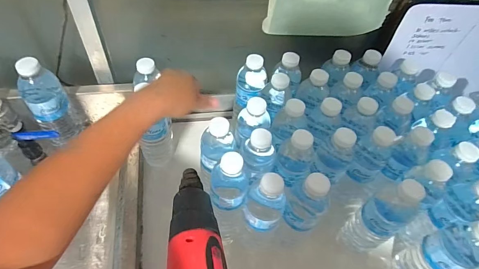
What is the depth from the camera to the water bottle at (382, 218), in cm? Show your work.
Edge pixels: (348, 246), (418, 182)
Physical span parallel to the image plane ≈ 15.1 cm
Span in the image = √((418 − 348)² + (246 − 182)²) = 95 px
Focal length ≈ 310 px
Distance from the camera = focal length × physical span ÷ span in the image = 310 × 15.1 ÷ 95 = 49.3 cm
